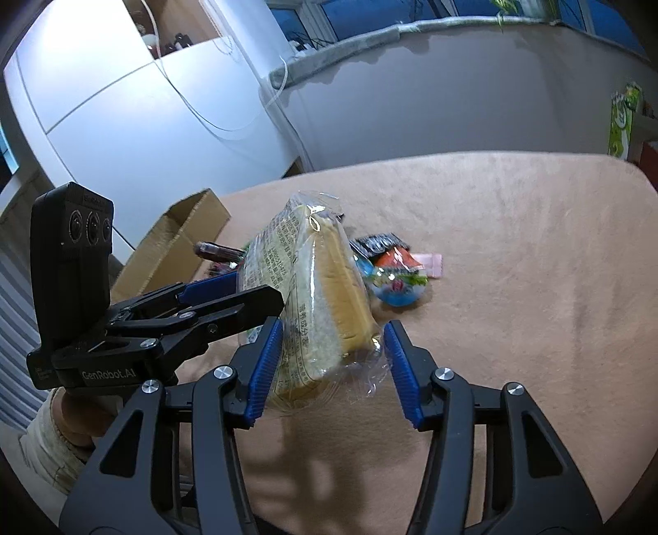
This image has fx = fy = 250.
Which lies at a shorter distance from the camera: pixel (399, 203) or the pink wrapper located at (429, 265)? the pink wrapper located at (429, 265)
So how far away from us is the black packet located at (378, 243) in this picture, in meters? about 0.214 meters
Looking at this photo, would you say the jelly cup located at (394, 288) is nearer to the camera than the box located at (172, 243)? yes
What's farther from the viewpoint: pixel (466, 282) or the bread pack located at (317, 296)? pixel (466, 282)
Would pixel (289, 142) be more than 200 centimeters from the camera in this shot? no
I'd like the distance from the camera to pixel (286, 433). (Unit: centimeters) about 14.8 centimeters
